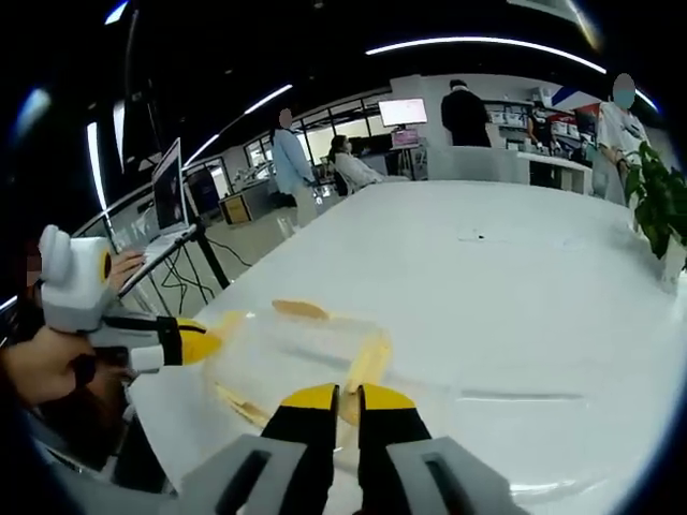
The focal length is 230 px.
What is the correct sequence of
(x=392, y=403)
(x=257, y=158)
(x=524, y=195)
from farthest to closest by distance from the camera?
1. (x=257, y=158)
2. (x=524, y=195)
3. (x=392, y=403)

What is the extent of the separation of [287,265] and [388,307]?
0.271m

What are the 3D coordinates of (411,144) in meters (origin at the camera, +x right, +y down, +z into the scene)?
(0.854, -1.670, 2.463)

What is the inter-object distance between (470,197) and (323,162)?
5.014 metres

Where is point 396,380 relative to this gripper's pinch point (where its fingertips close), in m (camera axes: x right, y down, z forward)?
(0.039, 0.049, 0.074)

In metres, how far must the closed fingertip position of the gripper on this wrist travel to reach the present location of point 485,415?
0.131

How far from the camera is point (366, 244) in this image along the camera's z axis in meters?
0.480

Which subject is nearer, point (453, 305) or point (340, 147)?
point (453, 305)

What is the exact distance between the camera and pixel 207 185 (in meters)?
4.745

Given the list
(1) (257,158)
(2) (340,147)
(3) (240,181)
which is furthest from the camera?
(1) (257,158)

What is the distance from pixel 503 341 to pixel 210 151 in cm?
672.7

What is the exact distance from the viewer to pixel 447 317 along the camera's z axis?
25.4cm

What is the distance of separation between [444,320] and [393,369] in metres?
0.090

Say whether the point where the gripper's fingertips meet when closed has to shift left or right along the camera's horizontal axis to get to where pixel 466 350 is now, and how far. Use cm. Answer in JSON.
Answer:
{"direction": "right", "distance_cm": 11.8}

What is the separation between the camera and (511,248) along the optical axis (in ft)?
1.107

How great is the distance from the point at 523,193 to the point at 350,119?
5439mm

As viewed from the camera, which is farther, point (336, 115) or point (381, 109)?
point (336, 115)

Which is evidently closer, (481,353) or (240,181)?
(481,353)

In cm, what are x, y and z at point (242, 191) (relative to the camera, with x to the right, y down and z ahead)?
(-205.7, -165.6, 396.7)

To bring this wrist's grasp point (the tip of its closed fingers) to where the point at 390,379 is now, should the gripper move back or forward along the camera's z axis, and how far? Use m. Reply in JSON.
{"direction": "forward", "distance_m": 0.077}

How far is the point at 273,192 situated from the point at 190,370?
192.39 inches

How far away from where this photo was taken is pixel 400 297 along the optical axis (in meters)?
0.306

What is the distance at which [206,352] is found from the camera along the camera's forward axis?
0.561ft

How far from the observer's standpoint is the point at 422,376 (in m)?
0.198

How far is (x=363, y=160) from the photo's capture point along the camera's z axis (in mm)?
4050

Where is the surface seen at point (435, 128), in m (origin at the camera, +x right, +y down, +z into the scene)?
(1.824, -2.958, 3.602)

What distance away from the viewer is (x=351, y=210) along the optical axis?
730 millimetres
